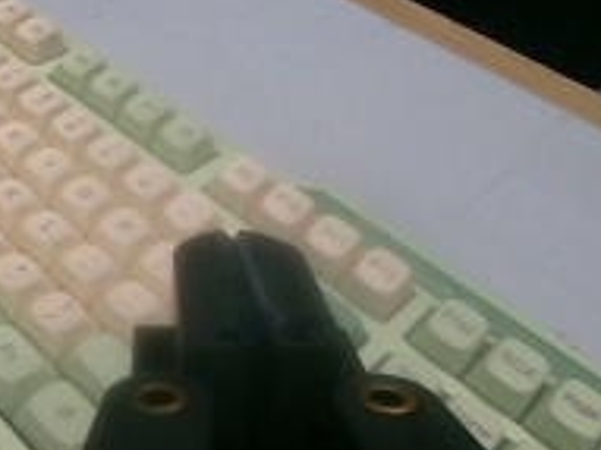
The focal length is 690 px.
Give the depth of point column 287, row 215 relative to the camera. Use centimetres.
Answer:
22.5
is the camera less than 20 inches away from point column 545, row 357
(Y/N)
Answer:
Y.
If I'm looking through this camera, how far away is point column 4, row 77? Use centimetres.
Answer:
24.6
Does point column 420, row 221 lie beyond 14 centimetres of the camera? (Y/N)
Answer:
Y.
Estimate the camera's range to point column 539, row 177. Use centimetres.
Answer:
36.5
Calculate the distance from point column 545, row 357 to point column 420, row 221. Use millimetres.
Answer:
99
